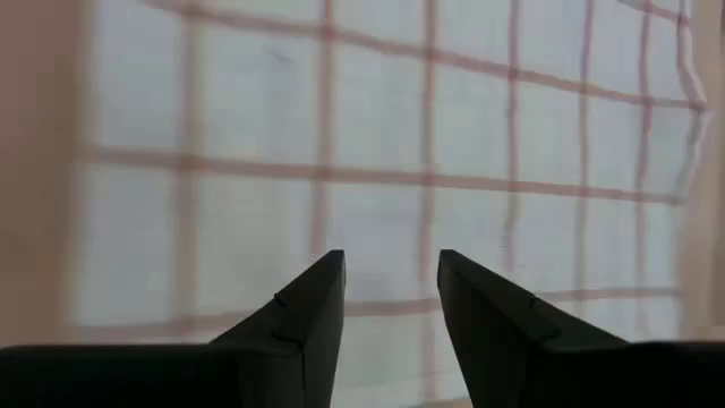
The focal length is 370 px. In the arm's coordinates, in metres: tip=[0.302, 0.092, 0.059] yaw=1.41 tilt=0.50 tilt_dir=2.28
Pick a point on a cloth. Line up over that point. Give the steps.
Cloth: pixel (389, 129)
Spot straight below the gripper: (332, 245)
Error right in the image ~ 0.028 m
Error up in the image ~ 0.058 m
Image right, in the arm's axes = (cos(yaw), sin(yaw)) = (cos(1.41), sin(1.41)) = (0.160, 0.987)
Image up, in the arm's axes = (-sin(yaw), cos(yaw)) = (-0.987, 0.160)
Move = error right * image right + error up * image up = 0.028 * (0.160, 0.987) + 0.058 * (-0.987, 0.160) = (-0.053, 0.037) m
New position = tip + move = (0.302, 0.092) + (-0.053, 0.037) = (0.249, 0.129) m
Distance to move = sqrt((-0.053)**2 + 0.037**2) = 0.065 m
Lined up already (within 0.02 m)? 0.065 >= 0.02, so no
